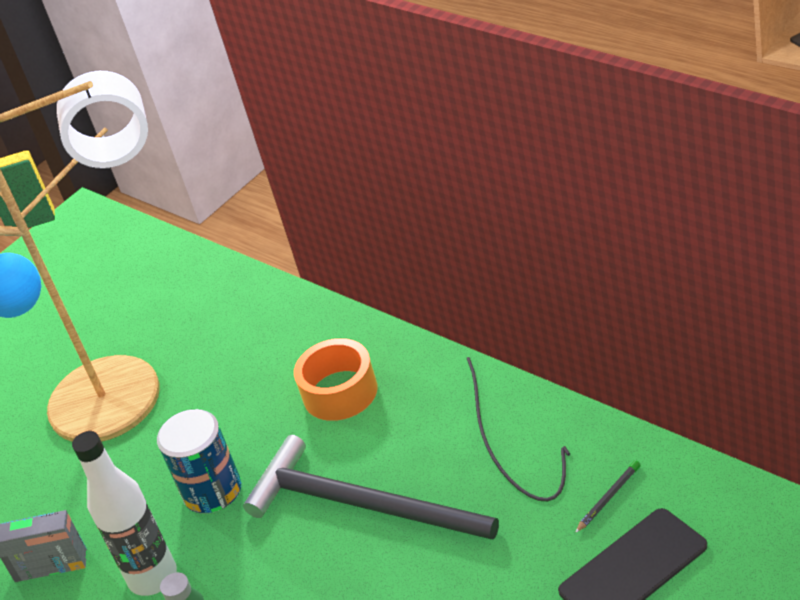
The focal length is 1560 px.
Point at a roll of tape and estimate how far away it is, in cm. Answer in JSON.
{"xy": [341, 395], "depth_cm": 190.1}
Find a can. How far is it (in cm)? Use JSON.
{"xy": [199, 461], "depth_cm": 179.4}
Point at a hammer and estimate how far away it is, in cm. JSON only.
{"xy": [357, 496], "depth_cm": 179.8}
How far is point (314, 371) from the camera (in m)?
1.97
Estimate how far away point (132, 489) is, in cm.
170.2
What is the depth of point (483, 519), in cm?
173.1
